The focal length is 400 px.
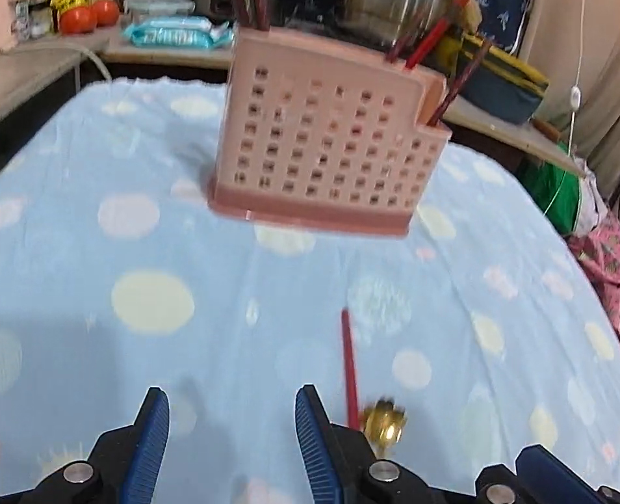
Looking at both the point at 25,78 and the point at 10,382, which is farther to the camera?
the point at 25,78

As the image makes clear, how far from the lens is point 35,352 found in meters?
0.181

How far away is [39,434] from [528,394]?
1.081ft

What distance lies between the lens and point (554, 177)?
0.912 metres

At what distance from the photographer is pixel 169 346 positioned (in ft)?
0.704

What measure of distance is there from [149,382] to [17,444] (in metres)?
0.081

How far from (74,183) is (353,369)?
26.9 cm

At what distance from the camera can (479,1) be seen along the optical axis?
3.189ft

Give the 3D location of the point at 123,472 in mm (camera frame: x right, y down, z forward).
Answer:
(-38, 47, 69)

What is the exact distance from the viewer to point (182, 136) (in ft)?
1.299

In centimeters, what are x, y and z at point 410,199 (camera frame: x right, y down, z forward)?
(9.1, -4.7, 34.9)

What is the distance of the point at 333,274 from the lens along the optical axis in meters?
0.296

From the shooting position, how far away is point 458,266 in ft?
1.166

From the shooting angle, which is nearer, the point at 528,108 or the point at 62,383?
the point at 62,383

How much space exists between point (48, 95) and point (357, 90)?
17.00 inches

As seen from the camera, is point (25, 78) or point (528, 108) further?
point (528, 108)

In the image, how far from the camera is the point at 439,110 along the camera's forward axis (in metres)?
0.334
